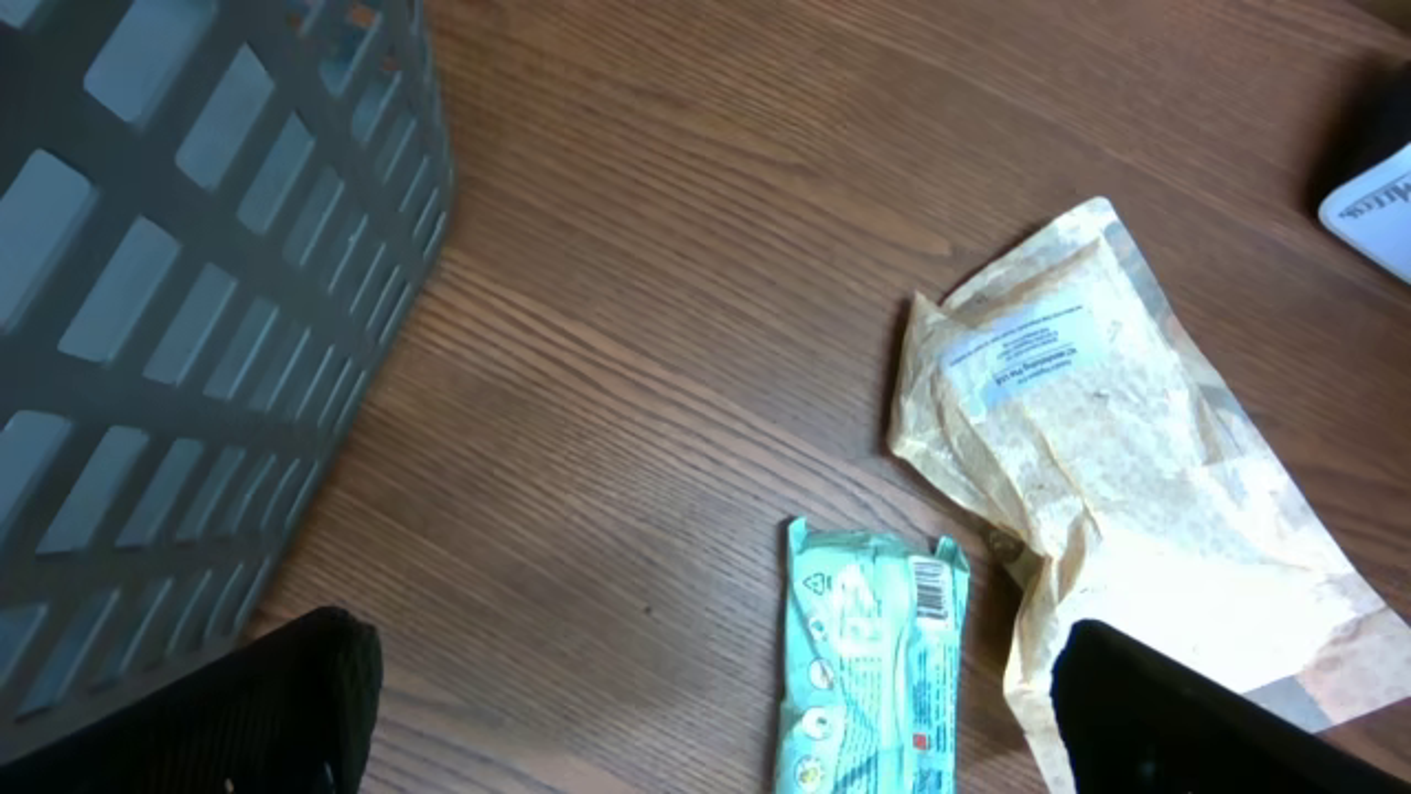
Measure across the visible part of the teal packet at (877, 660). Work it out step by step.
Real size ≈ 7.0 cm
Edges: (786, 656), (960, 664)
Apparent size = √((960 - 786)² + (664 - 656)²) = 174 px
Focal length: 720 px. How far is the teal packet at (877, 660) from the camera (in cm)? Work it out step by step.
Distance = focal length · real size / apparent size = 720 · 7.0 / 174 = 29.0 cm
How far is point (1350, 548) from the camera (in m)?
0.35
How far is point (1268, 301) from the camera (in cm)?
36.6
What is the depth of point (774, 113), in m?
0.35
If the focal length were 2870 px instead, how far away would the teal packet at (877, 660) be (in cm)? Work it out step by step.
Distance = focal length · real size / apparent size = 2870 · 7.0 / 174 = 115.5 cm
